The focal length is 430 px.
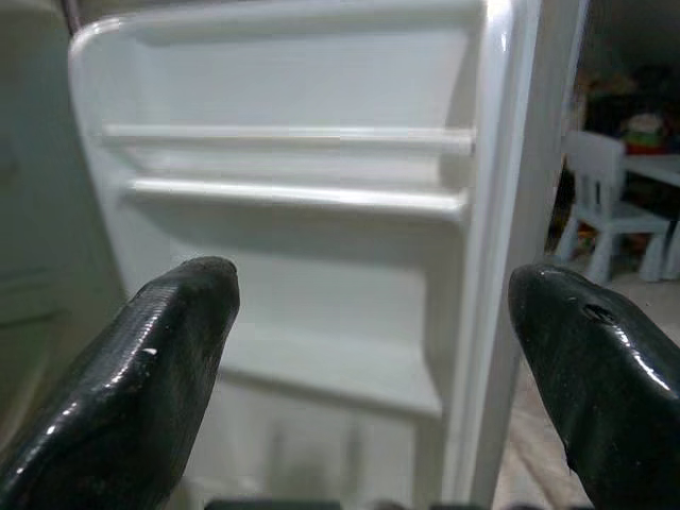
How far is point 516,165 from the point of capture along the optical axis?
301mm

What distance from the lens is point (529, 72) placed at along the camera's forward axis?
0.282 metres

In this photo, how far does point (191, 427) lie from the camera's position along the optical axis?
0.076m

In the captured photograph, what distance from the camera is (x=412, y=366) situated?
0.437 metres

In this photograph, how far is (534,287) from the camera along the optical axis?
95mm

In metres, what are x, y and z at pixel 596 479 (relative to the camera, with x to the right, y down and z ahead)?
(0.041, 0.037, 0.070)

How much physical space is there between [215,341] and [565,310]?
69mm

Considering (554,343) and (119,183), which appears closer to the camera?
(554,343)

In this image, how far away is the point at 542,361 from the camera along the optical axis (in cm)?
8.8

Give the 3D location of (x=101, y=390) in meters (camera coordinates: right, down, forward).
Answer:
(-0.032, 0.018, 0.057)

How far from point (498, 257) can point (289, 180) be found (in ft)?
0.596

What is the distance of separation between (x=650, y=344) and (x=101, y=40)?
0.435 m

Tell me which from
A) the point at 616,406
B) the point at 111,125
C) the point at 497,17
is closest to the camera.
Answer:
the point at 616,406

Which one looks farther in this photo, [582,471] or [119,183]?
[119,183]

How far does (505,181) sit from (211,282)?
0.871ft

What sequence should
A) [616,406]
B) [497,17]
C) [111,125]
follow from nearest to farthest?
[616,406] < [497,17] < [111,125]

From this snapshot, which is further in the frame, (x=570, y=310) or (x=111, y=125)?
(x=111, y=125)

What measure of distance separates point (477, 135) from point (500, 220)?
0.063 m

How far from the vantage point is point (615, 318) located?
0.237 feet

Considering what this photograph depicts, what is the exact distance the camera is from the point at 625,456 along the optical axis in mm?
62

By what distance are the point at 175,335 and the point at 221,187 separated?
323mm

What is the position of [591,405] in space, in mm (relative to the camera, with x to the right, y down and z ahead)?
(41, 25, 70)

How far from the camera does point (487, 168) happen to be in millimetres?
303
